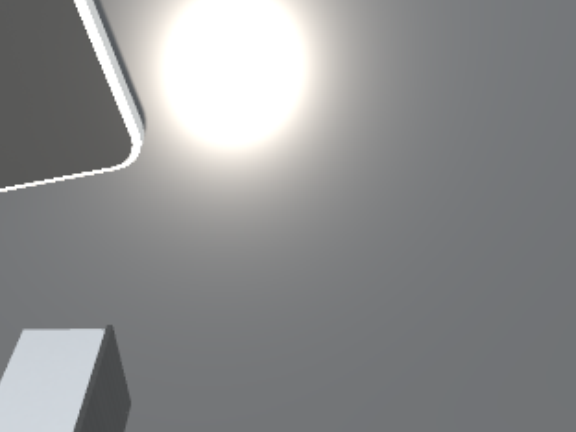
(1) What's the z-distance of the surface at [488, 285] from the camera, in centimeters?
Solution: The surface at [488, 285] sits about 23.5 cm away.
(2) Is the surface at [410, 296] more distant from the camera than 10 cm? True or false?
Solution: True
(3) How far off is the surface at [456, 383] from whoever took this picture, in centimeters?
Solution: 26.5 cm or so.
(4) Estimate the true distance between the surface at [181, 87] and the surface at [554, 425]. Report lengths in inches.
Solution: Somewhere around 7.8 in.
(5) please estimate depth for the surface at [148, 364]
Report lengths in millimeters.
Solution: Looks like 261 mm.
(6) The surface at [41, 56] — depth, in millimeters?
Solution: Close to 178 mm.
